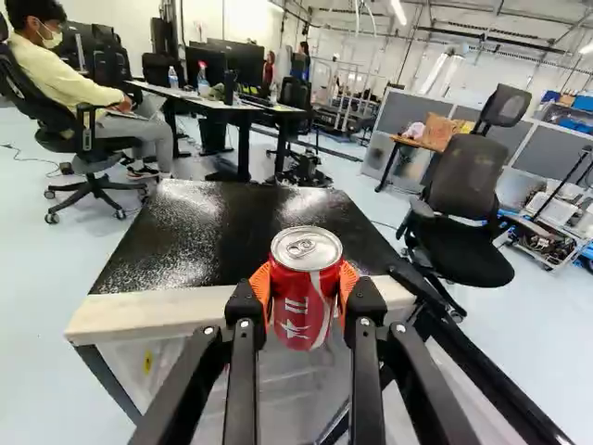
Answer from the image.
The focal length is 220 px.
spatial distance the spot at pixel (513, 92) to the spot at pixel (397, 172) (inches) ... 89.6
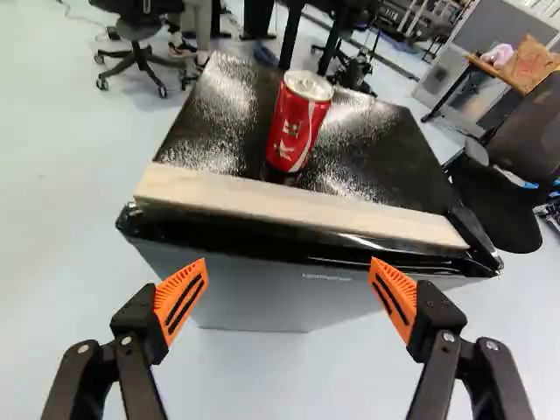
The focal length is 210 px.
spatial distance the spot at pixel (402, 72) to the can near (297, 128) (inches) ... 176.7
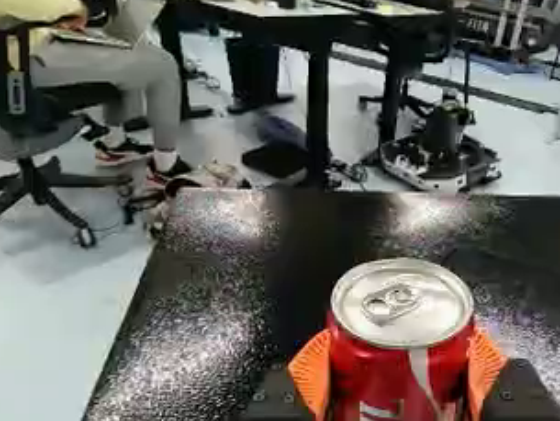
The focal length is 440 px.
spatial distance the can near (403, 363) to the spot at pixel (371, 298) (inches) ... 1.2
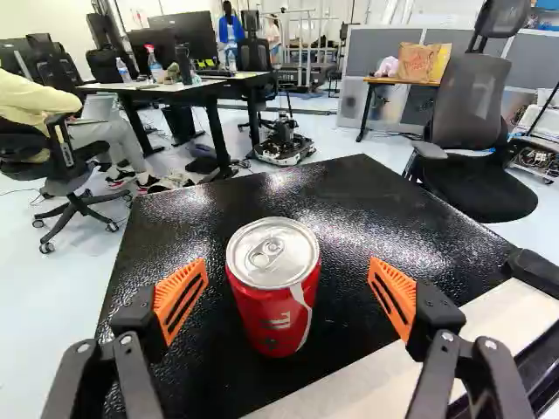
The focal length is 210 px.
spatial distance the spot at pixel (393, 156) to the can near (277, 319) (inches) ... 107.1
